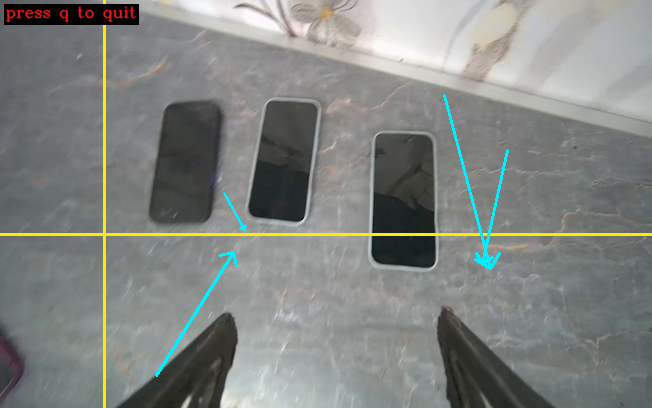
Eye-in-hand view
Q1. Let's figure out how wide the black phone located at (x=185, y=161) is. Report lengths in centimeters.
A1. 8.1cm

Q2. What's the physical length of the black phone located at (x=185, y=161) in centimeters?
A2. 15.1cm

